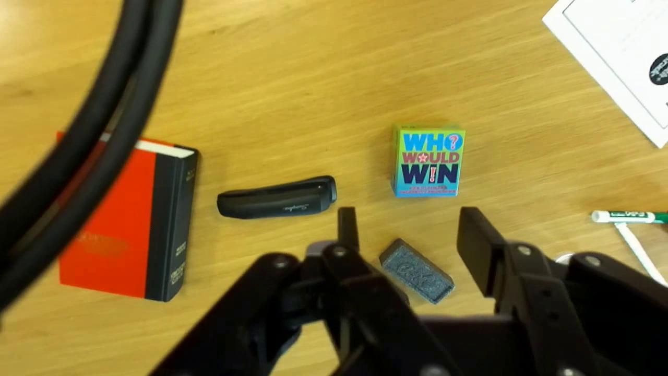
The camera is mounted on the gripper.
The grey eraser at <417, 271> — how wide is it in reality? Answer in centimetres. Approximately 5.6cm.
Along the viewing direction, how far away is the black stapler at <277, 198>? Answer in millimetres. Approximately 536mm.
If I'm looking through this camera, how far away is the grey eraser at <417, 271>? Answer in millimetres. Approximately 620mm.
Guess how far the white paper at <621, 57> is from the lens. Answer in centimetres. Approximately 52.6cm.
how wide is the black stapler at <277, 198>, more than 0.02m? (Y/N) Y.
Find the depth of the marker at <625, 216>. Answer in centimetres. Approximately 60.6cm.
